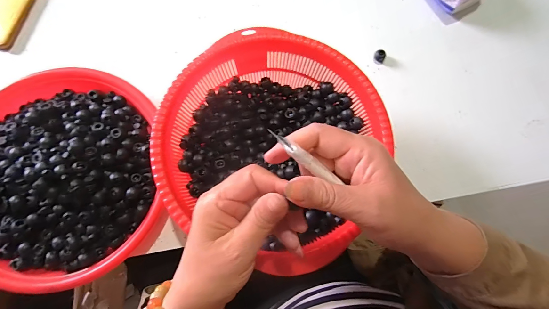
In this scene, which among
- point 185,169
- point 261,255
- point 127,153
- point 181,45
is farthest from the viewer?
point 181,45

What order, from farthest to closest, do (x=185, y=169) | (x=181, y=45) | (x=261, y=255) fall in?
(x=181, y=45), (x=185, y=169), (x=261, y=255)

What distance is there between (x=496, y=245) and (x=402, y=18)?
336 mm

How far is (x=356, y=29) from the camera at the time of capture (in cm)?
41.3

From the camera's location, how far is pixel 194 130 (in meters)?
0.32

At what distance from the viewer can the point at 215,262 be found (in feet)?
0.61

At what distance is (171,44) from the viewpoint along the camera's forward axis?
39.9cm

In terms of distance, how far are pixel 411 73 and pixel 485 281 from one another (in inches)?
11.26

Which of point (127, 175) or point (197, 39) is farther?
point (197, 39)

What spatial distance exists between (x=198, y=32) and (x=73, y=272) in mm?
336

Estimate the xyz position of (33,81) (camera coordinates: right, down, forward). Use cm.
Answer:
(-29.9, -9.1, 34.8)

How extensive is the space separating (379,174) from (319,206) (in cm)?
4.7

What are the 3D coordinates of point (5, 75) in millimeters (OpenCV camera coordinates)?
(-513, -150, 537)

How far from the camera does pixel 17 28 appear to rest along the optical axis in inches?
15.06

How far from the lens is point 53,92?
14.14 inches

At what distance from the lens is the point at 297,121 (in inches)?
12.97

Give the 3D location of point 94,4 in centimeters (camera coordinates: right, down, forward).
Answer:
(-26.3, -21.8, 41.1)

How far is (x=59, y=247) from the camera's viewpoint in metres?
0.31

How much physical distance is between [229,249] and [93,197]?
20.6 cm

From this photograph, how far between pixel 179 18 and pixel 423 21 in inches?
13.96

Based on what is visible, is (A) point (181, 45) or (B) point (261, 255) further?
(A) point (181, 45)

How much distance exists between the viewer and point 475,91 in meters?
0.39
